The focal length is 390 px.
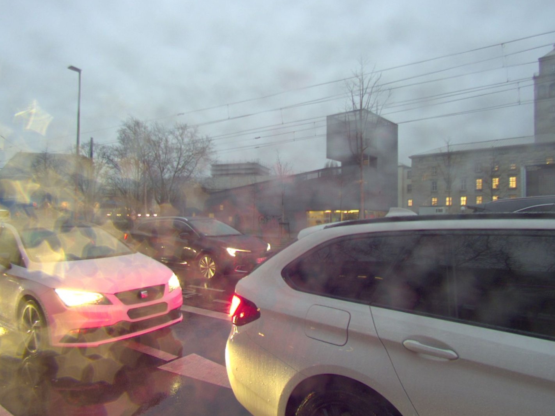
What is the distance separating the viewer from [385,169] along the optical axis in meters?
47.6

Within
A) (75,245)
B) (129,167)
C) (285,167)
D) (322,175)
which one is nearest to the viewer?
(75,245)

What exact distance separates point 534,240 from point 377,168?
45.6m

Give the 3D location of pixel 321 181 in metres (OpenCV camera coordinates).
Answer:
(5.13, -3.07, 46.34)

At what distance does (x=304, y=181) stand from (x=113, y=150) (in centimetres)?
3333

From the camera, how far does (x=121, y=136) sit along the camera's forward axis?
208ft

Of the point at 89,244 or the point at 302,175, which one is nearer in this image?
the point at 89,244

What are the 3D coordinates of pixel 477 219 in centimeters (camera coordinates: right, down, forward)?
(92, 5, 186)

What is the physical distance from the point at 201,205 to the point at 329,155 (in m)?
23.3

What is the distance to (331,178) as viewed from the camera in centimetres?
4546

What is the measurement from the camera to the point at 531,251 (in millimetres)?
1740

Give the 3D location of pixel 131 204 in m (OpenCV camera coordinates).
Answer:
(-22.87, -0.55, 59.60)

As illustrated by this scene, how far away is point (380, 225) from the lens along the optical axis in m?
2.13

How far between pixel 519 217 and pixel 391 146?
162 feet

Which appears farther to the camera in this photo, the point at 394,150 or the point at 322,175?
the point at 394,150

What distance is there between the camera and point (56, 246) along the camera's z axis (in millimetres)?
6488

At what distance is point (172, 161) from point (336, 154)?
37.9m

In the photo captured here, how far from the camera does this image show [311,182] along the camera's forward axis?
47.1m

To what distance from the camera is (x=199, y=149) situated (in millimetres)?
77244

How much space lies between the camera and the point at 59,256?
18.6ft

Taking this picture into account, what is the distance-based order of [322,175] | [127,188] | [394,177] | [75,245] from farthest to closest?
[127,188] > [394,177] > [322,175] > [75,245]

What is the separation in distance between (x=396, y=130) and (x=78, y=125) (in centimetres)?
4056

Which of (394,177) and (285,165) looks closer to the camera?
(285,165)
